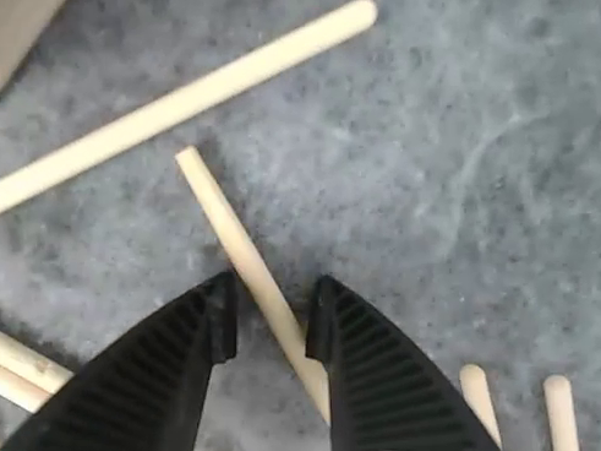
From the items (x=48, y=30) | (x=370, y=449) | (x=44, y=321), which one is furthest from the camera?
(x=44, y=321)

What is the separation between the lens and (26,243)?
0.423 ft

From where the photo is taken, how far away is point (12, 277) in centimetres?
13.2

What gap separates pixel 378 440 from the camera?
8.5cm

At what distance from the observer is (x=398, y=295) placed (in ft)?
0.47

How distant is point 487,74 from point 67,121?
9.5 centimetres

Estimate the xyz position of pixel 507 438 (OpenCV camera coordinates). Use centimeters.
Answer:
(5.7, 5.8, 15.7)

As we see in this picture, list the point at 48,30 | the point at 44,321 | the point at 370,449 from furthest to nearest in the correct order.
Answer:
the point at 44,321, the point at 48,30, the point at 370,449

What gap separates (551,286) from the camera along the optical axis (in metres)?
0.14

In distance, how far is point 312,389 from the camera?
14.1 cm

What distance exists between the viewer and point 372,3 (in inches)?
4.60

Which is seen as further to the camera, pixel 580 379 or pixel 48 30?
pixel 580 379

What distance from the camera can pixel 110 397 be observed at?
9.0 cm

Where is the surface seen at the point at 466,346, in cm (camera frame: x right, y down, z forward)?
(4.4, 3.2, 14.8)

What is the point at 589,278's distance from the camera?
145mm

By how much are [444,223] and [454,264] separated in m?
0.01

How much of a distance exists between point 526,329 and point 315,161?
7.2cm

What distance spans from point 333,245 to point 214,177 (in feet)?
0.11

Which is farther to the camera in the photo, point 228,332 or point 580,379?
point 580,379

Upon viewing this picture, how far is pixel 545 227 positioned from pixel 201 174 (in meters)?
0.09

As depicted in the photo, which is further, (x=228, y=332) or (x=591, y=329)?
(x=591, y=329)

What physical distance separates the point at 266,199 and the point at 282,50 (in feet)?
0.11

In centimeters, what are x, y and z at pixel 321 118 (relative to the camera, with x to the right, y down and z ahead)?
(0.5, -2.4, 12.5)
